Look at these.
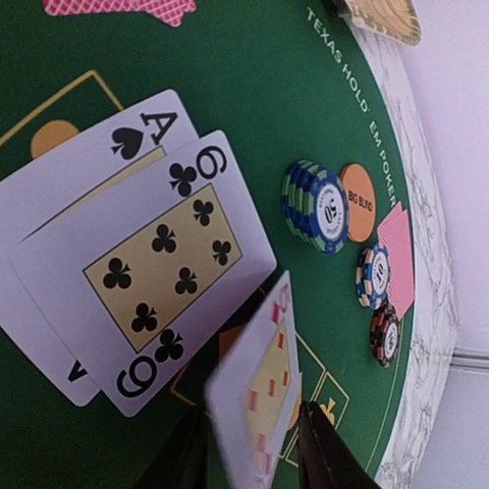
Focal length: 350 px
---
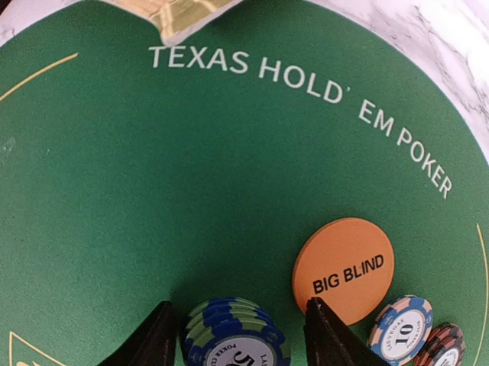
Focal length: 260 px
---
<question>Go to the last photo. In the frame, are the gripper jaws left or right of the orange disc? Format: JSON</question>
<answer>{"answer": "left"}</answer>
